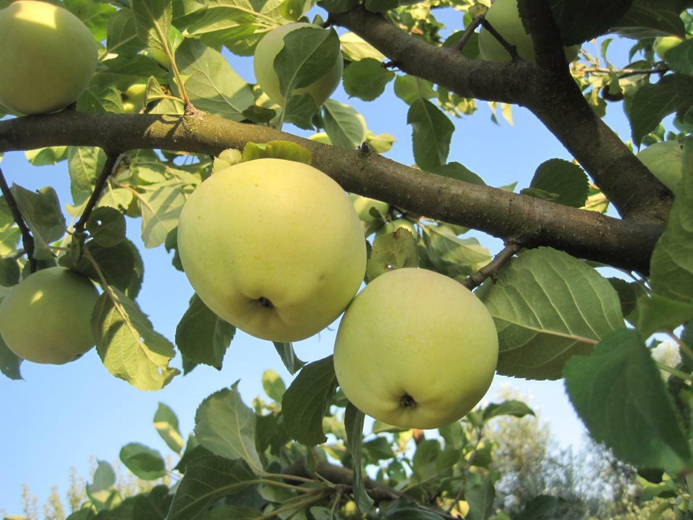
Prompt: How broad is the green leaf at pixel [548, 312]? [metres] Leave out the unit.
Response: 0.053

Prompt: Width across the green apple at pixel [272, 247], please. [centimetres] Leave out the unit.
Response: 7.5

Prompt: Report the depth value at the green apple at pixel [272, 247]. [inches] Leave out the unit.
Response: 13.5

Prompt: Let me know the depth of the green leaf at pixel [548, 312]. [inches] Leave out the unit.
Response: 14.8

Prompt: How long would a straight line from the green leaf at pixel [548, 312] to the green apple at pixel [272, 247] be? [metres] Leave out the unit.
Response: 0.123

